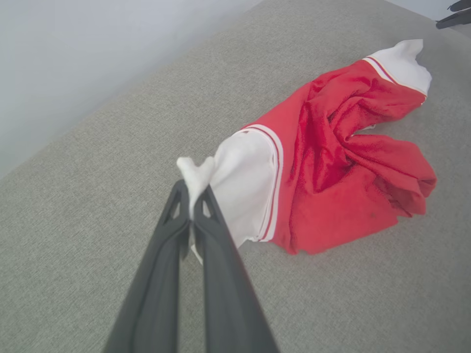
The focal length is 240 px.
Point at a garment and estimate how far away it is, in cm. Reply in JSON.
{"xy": [315, 184], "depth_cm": 22.8}
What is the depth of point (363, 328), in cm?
20.5
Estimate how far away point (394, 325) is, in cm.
20.7
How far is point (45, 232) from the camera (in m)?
0.255
